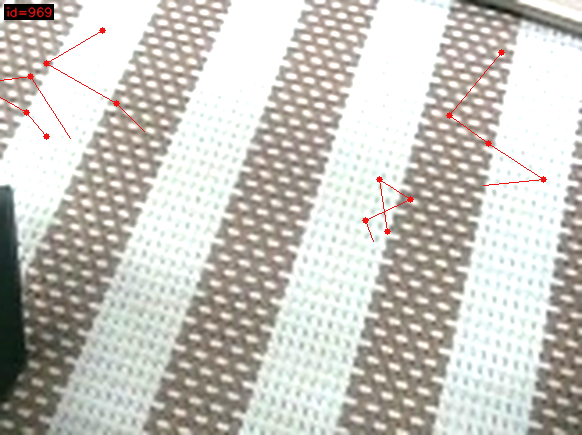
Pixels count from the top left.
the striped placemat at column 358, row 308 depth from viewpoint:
10.4 cm
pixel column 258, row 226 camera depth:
10.8 cm
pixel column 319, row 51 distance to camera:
12.2 cm
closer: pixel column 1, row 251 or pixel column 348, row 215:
pixel column 1, row 251
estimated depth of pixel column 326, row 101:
11.8 cm
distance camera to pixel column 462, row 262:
10.7 cm
